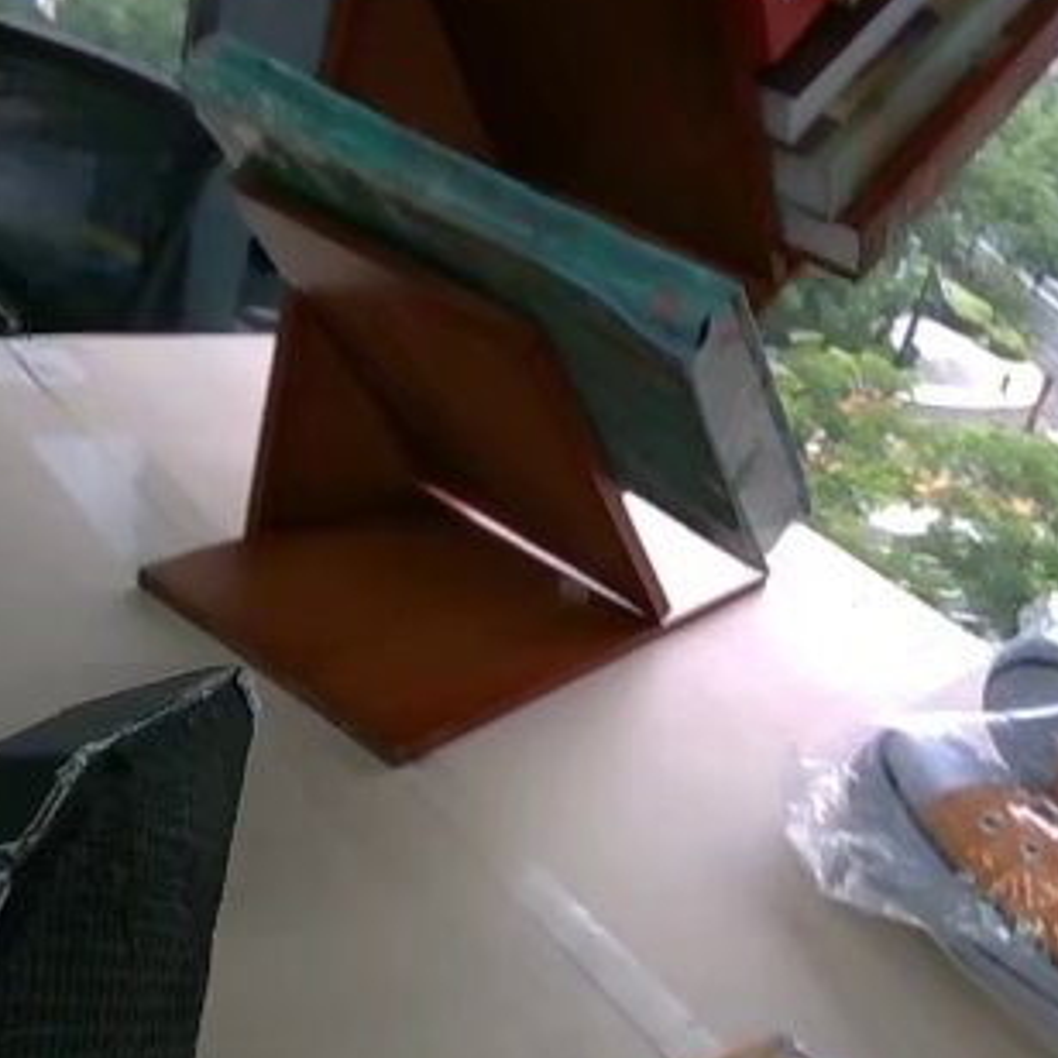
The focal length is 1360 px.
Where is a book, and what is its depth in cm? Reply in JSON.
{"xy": [534, 279], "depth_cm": 42.7}
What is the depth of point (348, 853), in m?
0.451
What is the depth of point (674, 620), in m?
0.634
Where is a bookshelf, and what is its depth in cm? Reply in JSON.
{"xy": [448, 499], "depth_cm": 68.5}
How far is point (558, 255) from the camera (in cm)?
40.7
